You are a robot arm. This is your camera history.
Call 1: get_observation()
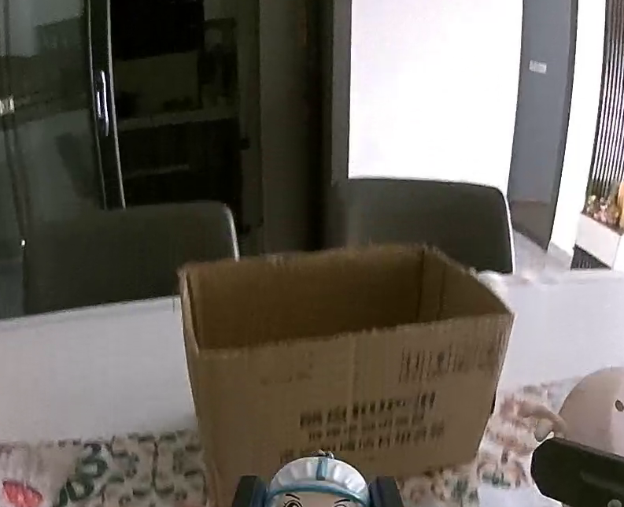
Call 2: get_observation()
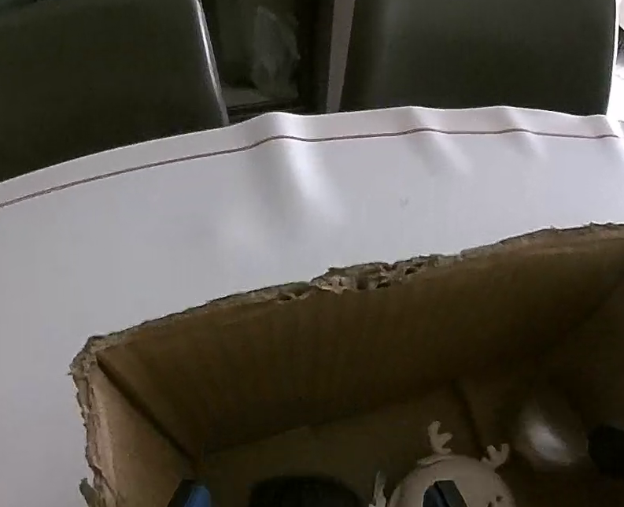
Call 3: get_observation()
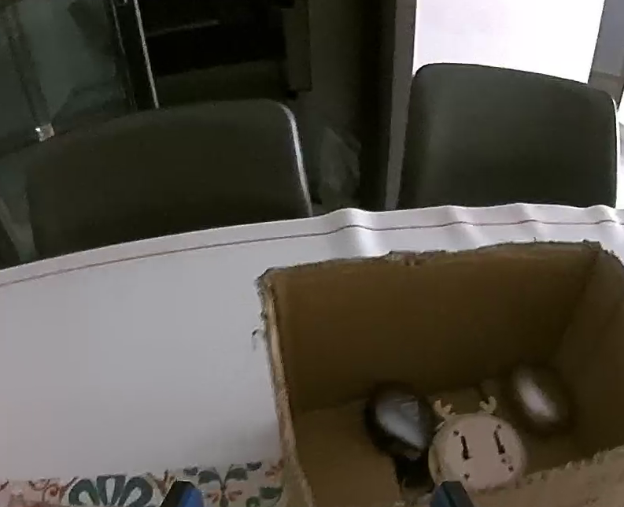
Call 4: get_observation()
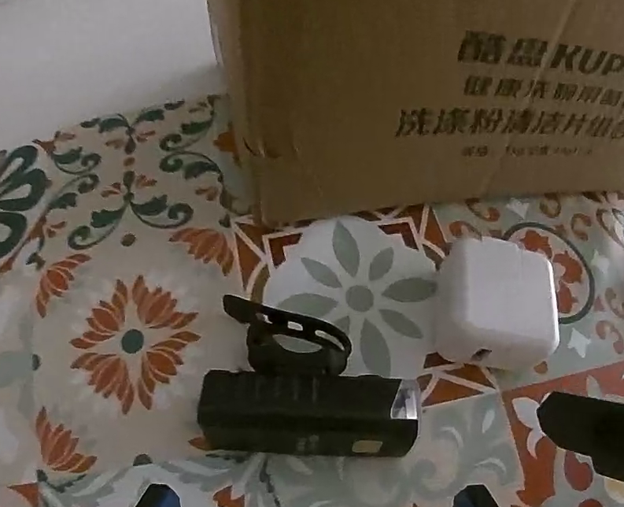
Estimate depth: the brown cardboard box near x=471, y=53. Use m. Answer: 0.14 meters
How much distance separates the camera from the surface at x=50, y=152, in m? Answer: 0.24 meters
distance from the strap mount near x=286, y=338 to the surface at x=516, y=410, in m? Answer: 0.09 meters
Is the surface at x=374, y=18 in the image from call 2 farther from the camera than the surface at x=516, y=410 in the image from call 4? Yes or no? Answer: yes
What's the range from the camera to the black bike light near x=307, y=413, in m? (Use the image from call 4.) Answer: 0.14 meters
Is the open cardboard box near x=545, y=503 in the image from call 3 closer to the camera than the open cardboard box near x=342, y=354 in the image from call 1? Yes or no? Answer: yes
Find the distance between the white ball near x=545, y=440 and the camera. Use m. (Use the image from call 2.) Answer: 0.22 meters
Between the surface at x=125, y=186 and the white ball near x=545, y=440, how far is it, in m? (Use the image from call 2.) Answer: 0.34 meters
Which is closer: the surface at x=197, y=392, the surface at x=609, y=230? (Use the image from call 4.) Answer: the surface at x=197, y=392
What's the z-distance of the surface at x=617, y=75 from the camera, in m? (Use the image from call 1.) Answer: 2.33 meters
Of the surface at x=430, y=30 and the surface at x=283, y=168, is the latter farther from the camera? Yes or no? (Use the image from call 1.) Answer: yes
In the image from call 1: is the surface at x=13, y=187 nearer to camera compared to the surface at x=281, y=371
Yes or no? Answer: no
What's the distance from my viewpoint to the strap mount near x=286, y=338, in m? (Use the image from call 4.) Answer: 0.17 meters
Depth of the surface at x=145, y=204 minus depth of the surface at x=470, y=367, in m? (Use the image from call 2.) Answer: 0.12 meters
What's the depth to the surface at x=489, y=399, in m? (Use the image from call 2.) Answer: 0.25 meters
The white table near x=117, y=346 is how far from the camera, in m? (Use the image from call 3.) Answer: 0.43 meters
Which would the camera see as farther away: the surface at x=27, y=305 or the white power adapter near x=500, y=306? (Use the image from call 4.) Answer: the surface at x=27, y=305
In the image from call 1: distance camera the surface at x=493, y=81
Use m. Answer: 1.50 meters
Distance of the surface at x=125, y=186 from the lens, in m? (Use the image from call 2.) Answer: 0.37 meters
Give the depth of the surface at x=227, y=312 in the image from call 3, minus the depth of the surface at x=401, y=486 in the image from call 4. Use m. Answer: 0.30 meters
